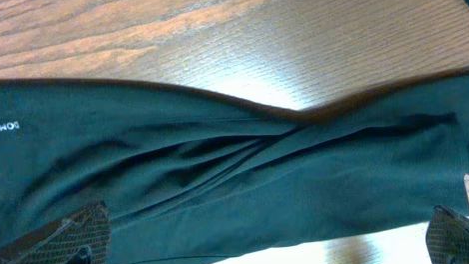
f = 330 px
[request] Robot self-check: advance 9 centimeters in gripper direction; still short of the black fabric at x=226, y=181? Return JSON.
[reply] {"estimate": true}
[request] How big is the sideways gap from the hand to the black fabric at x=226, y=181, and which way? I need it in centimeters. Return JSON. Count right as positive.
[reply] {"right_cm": -4.5}
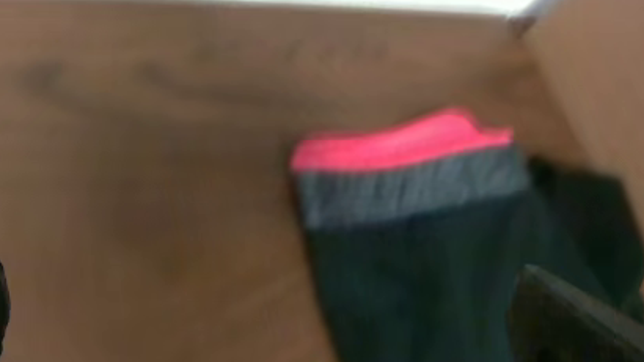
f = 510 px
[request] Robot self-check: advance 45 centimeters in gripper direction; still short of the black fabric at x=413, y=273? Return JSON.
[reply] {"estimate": false}
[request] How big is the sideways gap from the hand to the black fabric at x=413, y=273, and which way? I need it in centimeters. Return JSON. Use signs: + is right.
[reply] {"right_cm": 10.0}
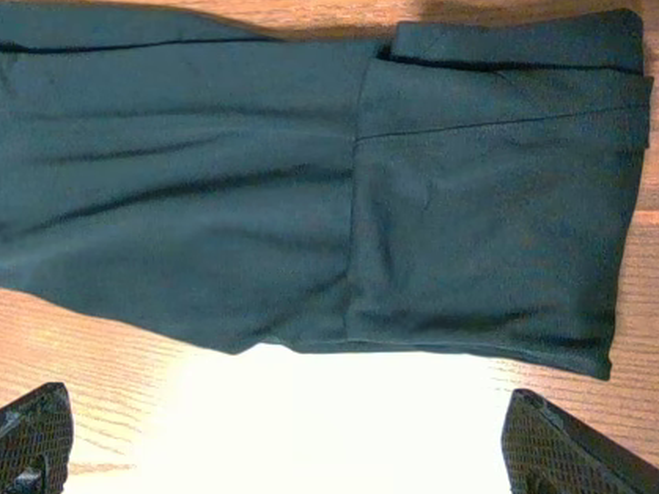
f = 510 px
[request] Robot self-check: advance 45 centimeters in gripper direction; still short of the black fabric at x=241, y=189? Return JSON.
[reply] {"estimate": false}
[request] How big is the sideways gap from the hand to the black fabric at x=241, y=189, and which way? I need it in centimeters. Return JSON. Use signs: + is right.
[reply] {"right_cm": -2.9}
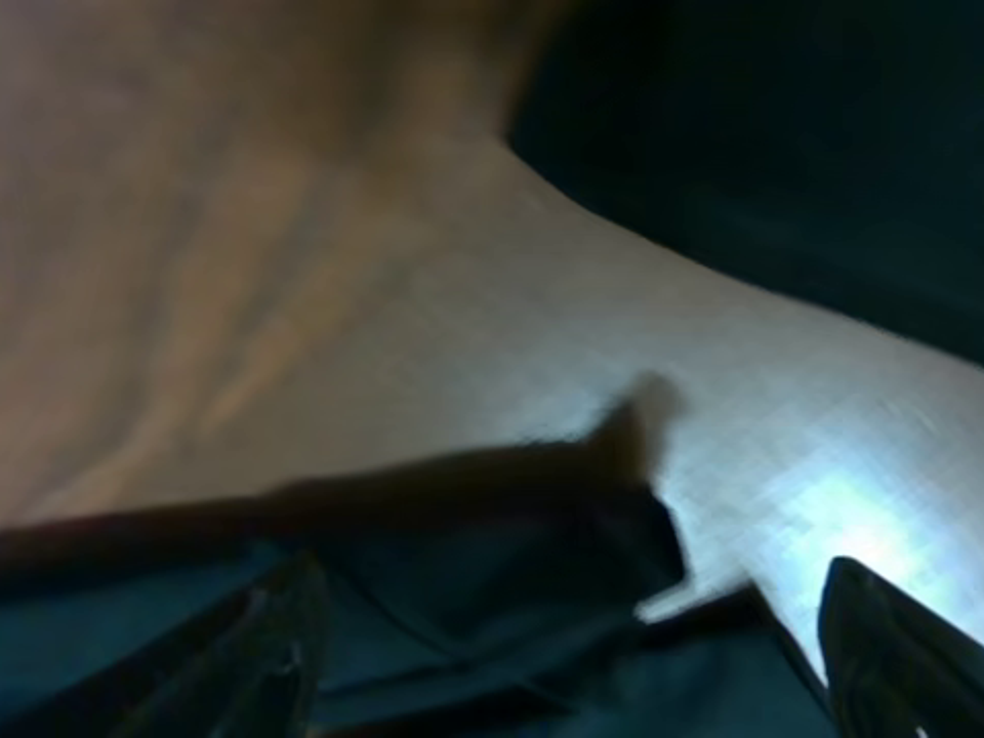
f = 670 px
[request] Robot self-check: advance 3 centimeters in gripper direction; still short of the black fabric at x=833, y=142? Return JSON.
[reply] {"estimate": true}
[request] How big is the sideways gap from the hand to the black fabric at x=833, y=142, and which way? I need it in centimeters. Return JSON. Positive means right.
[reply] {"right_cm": 4.9}
